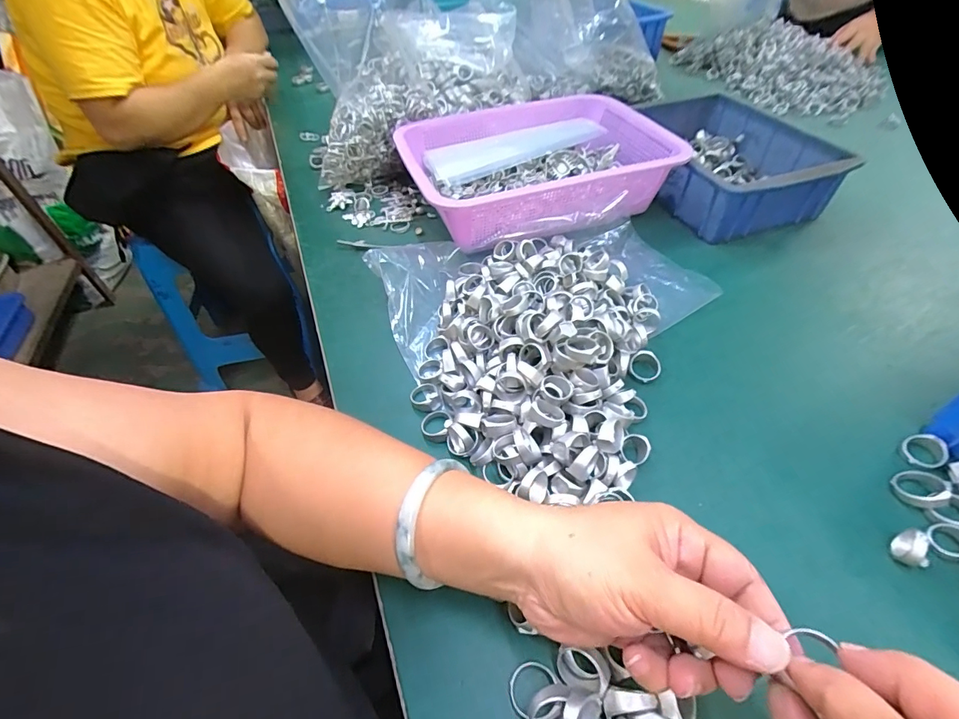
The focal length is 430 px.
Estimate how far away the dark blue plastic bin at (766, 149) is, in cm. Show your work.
Edge pixels: (639, 110), (862, 164)
Physical span ≈ 29.2 cm
Span in the image = √((862 − 639)² + (164 − 110)²) = 229 px
Distance = focal length × physical span ÷ span in the image = 430 × 29.2 ÷ 229 = 54.8 cm
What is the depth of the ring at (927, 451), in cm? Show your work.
Edge pixels: (899, 451), (949, 451)
Physical span ≈ 3.5 cm
Span in the image = 949 − 899 = 50 px
Distance = focal length × physical span ÷ span in the image = 430 × 3.5 ÷ 50 = 30.1 cm
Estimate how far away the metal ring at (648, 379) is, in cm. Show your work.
Edge pixels: (644, 349), (644, 383)
Physical span ≈ 2.9 cm
Span in the image = 383 − 349 = 34 px
Distance = focal length × physical span ÷ span in the image = 430 × 2.9 ÷ 34 = 36.7 cm
